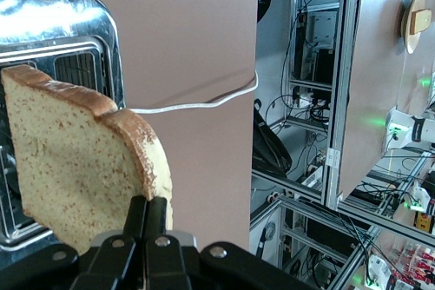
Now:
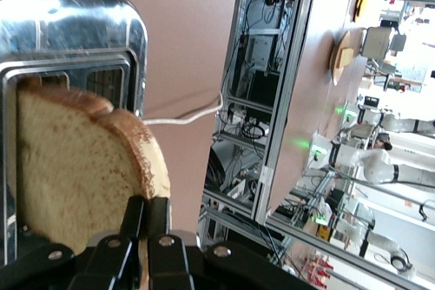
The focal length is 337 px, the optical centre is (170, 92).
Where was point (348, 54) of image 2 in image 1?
[425, 17]
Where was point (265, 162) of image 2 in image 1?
[330, 144]
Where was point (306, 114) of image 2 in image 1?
[375, 89]
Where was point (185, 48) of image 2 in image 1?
[206, 32]
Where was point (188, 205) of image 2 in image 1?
[235, 188]
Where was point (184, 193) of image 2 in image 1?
[228, 176]
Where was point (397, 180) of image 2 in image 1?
out of view
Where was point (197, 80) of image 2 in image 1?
[225, 63]
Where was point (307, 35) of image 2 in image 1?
[362, 2]
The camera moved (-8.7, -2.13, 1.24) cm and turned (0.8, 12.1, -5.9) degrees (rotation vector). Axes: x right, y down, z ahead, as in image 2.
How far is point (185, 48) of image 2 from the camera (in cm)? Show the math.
Same point in image 1: (206, 32)
Lens distortion: small
Without the rotation = (206, 32) rotated by (-0.8, -12.1, 5.9) degrees = (140, 37)
Shift in x = 140 − 185 = -45 px
Pixels from centre = 140 − 170 = -30 px
Depth = (focal length × move right − pixels from centre × move ahead) / shift = (337 × (-8.7) − (-30) × 1.24) / (-45) = (-2931.9 − (-37.2)) / (-45) = -2894.7 / (-45) = 64.3 cm
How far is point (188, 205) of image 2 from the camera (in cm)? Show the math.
Same point in image 1: (235, 188)
Lens distortion: small
Without the rotation = (235, 188) rotated by (-0.8, -12.1, 5.9) degrees = (153, 194)
Shift in x = 153 − 188 = -35 px
Pixels from centre = 153 − 170 = -17 px
Depth = (focal length × move right − pixels from centre × move ahead) / shift = (337 × (-8.7) − (-17) × 1.24) / (-35) = (-2931.9 − (-21.08)) / (-35) = -2910.82 / (-35) = 83.2 cm
